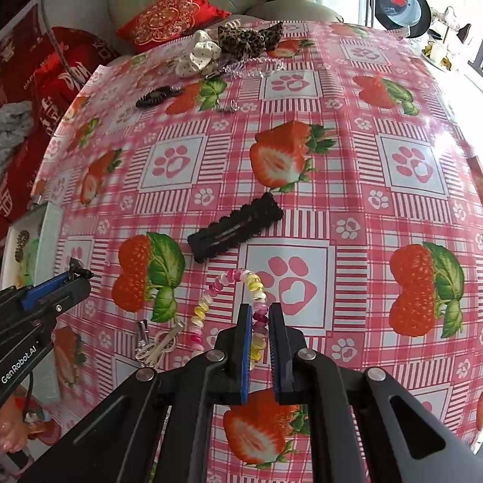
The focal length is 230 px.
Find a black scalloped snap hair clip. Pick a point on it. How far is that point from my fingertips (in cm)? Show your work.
Where the fingertips would meet: at (259, 316), depth ≈ 12.9 cm
Black scalloped snap hair clip: at (246, 222), depth ≈ 18.4 cm
Ahead = object depth - fingertip depth = 18.4 - 12.9 = 5.5 cm
Right of the fingertips ≈ -1.0 cm
Down from the fingertips ≈ -6.2 cm
Total distance = sqrt(ahead^2 + right^2 + down^2) = sqrt(5.5^2 + (-1.0)^2 + (-6.2)^2) = 8.3 cm
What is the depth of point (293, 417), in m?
0.14
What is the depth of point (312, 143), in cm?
19.9
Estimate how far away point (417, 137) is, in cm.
18.3
